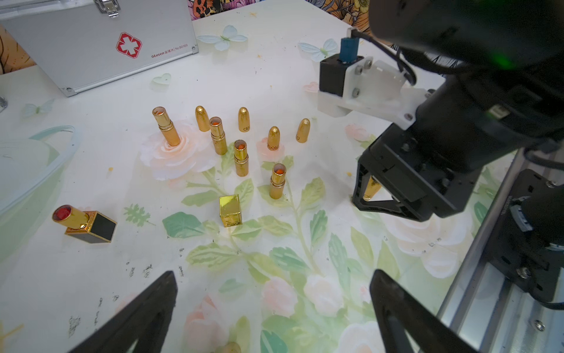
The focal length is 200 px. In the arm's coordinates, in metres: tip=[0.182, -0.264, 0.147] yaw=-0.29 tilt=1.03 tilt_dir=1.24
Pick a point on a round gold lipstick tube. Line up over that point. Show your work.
Round gold lipstick tube: at (279, 169)
Where the gripper would land: (267, 294)
Error right in the picture ≈ 0.009 m
Error up in the picture ≈ 0.120 m
Picture right, in the arm's axes = (cos(yaw), sin(yaw)) = (cos(-0.29), sin(-0.29)) = (0.958, -0.286)
Picture up, in the arm's axes = (-sin(yaw), cos(yaw)) = (0.286, 0.958)
Move = error right × picture right + error up × picture up = 0.009 × (0.958, -0.286) + 0.120 × (0.286, 0.958) = (0.043, 0.112) m
Goal = tip + move = (0.182, -0.264) + (0.043, 0.112) = (0.225, -0.152) m
Distance to move = √(0.043² + 0.112²) = 0.120 m
Lined up before moving (within 0.02 m)? 0.120 ≥ 0.02, so no
